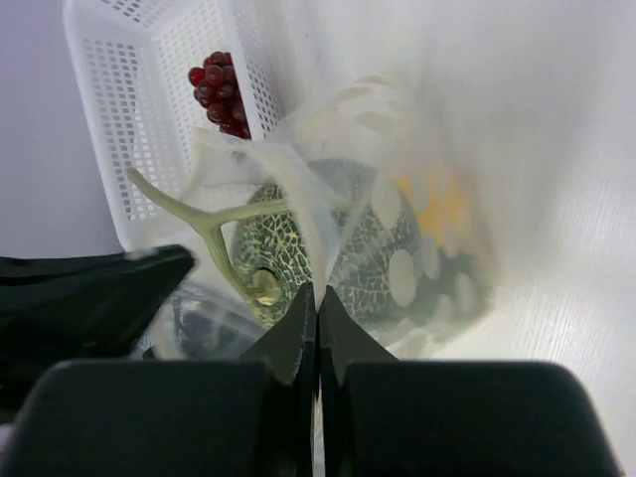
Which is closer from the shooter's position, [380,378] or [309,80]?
[380,378]

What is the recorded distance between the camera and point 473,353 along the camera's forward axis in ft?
1.256

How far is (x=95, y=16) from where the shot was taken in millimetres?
503

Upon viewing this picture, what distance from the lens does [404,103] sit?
1.265ft

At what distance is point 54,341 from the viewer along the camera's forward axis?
18.9 cm

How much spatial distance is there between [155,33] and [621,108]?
56.3 centimetres

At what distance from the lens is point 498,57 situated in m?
0.337

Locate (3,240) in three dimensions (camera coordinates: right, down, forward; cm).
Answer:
(-45.5, -0.3, 54.9)

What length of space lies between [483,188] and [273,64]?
277 mm

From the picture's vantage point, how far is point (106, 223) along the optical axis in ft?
2.206

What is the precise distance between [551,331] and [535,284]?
0.144 feet

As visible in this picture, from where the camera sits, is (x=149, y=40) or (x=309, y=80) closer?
(x=309, y=80)

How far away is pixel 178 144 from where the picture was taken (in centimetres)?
55.2

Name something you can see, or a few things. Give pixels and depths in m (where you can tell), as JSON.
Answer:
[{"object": "fruit", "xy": [343, 260]}, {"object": "ball", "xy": [434, 204], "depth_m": 0.370}]

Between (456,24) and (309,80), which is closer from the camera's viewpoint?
(456,24)

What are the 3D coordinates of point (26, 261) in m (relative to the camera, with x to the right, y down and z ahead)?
(-0.146, 0.009, 0.190)

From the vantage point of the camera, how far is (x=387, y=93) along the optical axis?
39.0 centimetres

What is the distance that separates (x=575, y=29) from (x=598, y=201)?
0.454 feet
